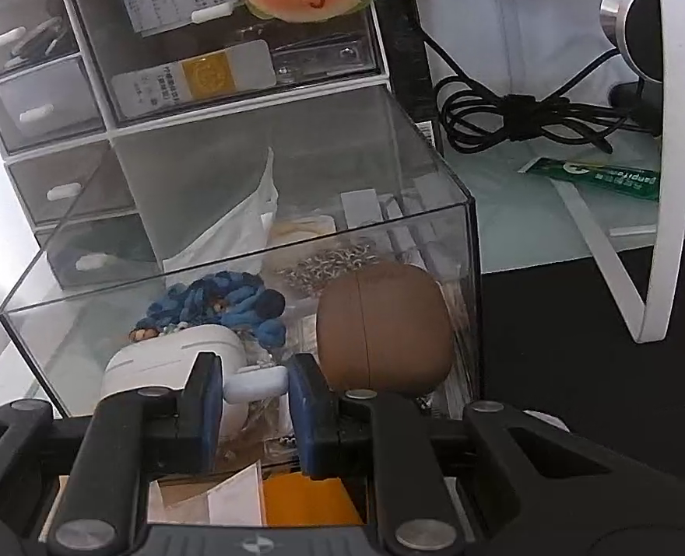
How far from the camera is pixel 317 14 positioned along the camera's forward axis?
0.728 ft

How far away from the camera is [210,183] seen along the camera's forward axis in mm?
296

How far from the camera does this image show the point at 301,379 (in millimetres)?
118

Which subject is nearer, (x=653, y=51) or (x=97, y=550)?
(x=97, y=550)

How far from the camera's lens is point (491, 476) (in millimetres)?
75

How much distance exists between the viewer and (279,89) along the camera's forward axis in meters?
0.27

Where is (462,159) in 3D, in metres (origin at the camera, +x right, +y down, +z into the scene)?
(0.083, -0.079, 0.381)

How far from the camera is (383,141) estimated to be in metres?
0.28

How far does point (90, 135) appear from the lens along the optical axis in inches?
11.01

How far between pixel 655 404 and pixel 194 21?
9.81 inches

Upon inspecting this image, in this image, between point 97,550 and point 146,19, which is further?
point 146,19

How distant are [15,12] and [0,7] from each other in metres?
0.01

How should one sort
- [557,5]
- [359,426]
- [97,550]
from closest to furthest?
[97,550] < [359,426] < [557,5]

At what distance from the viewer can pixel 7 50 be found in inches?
9.97

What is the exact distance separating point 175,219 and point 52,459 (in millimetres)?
241

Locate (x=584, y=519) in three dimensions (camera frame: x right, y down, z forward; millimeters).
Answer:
(29, 28, 59)

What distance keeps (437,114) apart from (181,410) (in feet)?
1.05

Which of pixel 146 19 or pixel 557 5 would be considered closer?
pixel 146 19

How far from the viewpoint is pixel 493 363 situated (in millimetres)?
223

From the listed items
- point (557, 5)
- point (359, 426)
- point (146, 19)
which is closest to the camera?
point (359, 426)

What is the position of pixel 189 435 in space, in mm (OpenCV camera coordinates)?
(-24, 25, 87)

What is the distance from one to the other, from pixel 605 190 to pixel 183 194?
0.24 meters

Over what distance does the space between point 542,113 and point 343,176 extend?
165 mm
